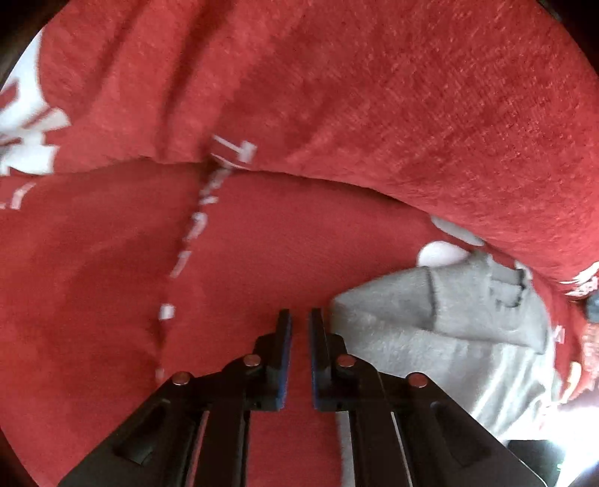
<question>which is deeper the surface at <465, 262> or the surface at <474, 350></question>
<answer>The surface at <465, 262>.</answer>
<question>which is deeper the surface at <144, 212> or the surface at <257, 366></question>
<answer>The surface at <144, 212>.</answer>
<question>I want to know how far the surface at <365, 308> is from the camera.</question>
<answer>Around 14.3 cm.</answer>
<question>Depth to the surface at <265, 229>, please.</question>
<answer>Around 15.5 cm.</answer>
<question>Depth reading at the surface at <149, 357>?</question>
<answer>Around 12.3 cm.</answer>
